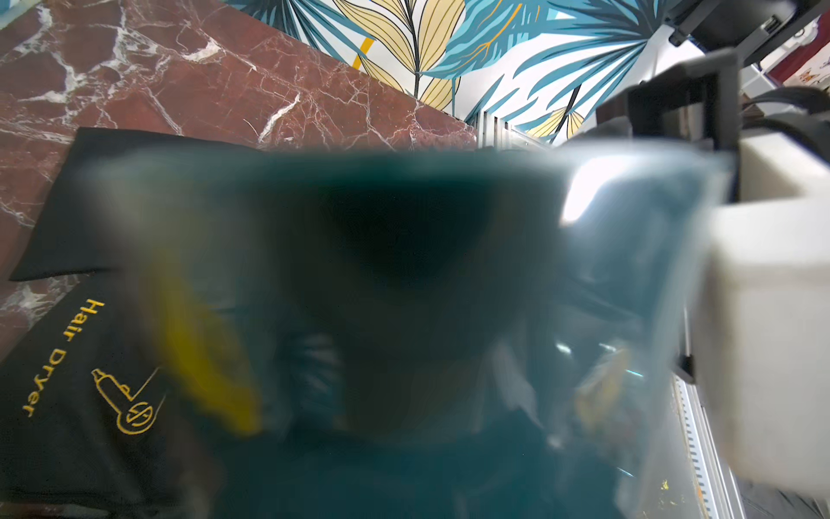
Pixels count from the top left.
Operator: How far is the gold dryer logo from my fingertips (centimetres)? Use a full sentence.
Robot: The separation between the fingertips and the gold dryer logo measures 30.0 cm.
